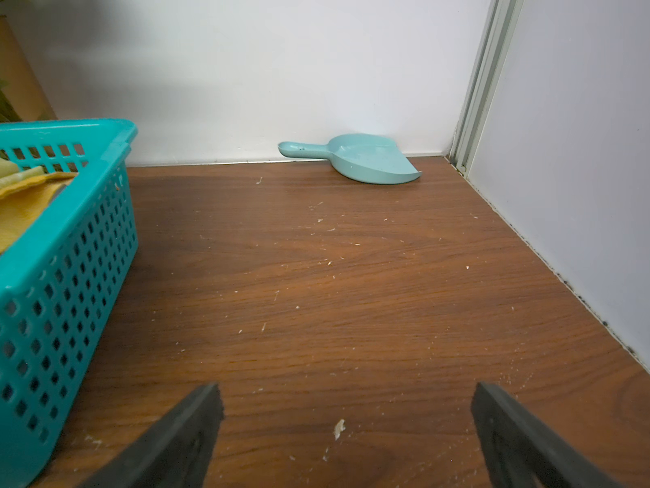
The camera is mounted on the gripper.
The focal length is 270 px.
Relative to the camera, the surface at (393, 148) sits at a depth of 47.4 cm.
In the real scene, the surface at (527, 147) and the surface at (559, 103) are separated by 5.8 cm, point to point.
A string stretched from the surface at (201, 36) to the surface at (96, 418) would measure 41.3 cm.
The surface at (397, 387) is at a depth of 18.5 cm.
The camera depth at the surface at (451, 254) is 28.9 cm.
Judging by eye, the surface at (96, 418) is 17.0 cm from the camera.
The distance between the lens and the surface at (559, 103) is 32.5 cm.
